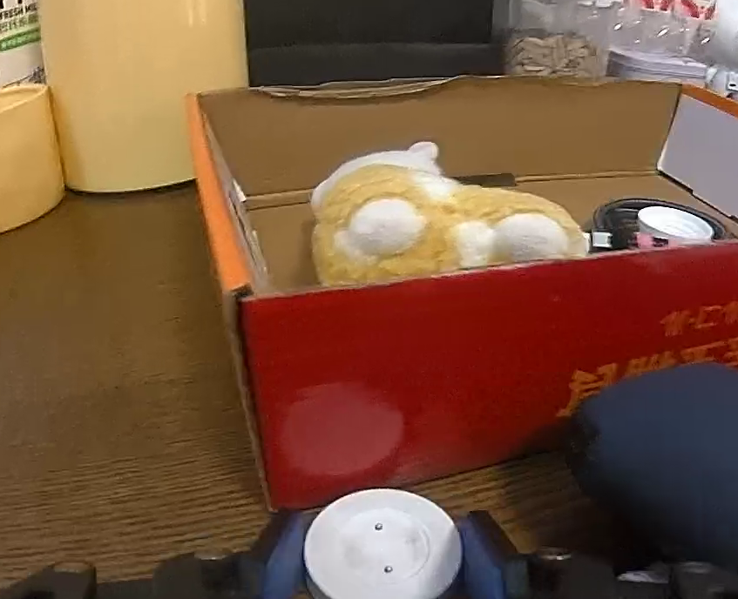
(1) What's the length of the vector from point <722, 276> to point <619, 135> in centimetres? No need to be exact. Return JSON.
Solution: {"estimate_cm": 26}
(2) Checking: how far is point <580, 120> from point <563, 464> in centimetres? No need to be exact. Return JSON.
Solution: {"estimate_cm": 27}
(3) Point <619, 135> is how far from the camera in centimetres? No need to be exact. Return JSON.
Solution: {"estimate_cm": 41}
